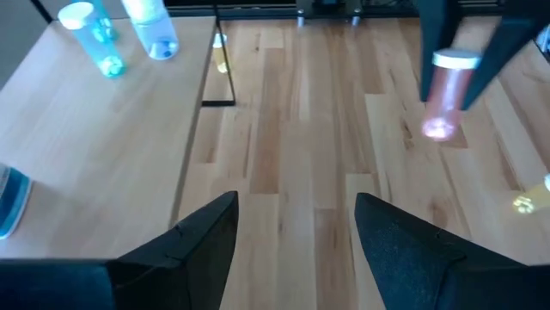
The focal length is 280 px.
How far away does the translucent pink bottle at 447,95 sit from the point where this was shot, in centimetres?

approx. 18.5 cm

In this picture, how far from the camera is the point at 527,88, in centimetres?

approx. 43.9 cm

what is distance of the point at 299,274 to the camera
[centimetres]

approx. 31.3 cm

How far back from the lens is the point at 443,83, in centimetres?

approx. 18.2 cm

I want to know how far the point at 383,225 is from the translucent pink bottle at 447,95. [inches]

approx. 5.6 in

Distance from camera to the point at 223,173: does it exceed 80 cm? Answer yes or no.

no

